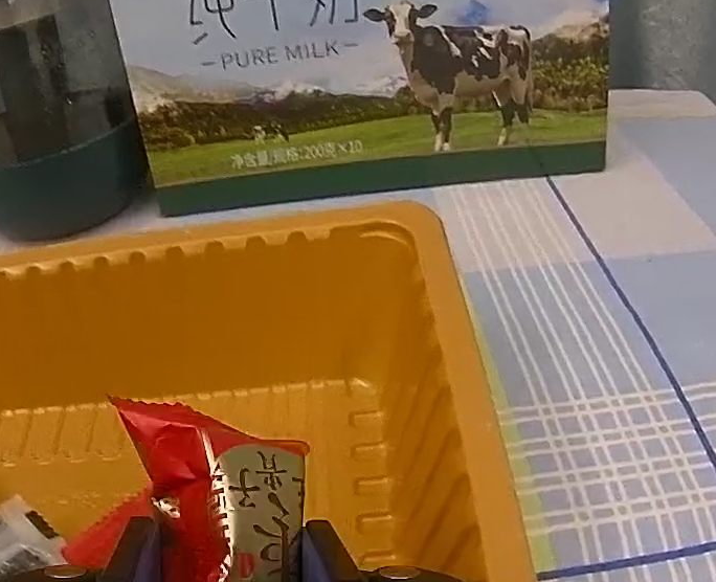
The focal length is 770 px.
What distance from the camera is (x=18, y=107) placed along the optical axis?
0.395 meters

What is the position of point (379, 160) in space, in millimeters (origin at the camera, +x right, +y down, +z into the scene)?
(13, -75, 447)

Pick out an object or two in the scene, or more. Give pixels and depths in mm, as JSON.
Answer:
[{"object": "red snack packet", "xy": [230, 496], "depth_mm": 131}, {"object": "orange plastic tray", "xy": [125, 309], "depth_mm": 295}]

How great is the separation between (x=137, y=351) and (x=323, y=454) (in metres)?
0.086

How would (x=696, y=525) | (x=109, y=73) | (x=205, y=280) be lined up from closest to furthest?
1. (x=696, y=525)
2. (x=205, y=280)
3. (x=109, y=73)

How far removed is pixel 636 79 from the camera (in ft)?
2.020

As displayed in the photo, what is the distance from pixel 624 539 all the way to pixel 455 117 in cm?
26.2

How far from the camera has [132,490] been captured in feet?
0.904

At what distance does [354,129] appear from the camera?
0.435 meters

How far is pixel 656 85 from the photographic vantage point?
2.019 feet

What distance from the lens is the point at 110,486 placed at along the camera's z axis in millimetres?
278

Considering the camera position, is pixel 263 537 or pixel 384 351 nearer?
pixel 263 537

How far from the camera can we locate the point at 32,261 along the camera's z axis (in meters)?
0.287

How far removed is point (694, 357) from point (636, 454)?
6.7cm

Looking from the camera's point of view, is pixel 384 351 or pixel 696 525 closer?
pixel 696 525

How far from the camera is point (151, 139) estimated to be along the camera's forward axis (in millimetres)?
428

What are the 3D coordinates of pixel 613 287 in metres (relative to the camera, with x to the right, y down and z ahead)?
(0.124, -0.003, 0.366)

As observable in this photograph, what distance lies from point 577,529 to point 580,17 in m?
0.281
